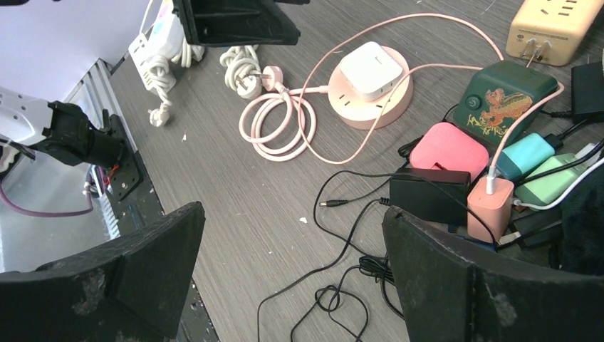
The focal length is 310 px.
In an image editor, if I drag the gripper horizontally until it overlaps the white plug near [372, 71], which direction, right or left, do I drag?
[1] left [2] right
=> [2] right
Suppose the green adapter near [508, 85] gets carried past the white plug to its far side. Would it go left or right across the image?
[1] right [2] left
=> [2] left
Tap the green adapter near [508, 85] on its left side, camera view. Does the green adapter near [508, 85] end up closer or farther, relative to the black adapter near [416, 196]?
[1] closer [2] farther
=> [2] farther
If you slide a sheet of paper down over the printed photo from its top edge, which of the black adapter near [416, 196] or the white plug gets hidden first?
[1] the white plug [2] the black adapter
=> [1] the white plug
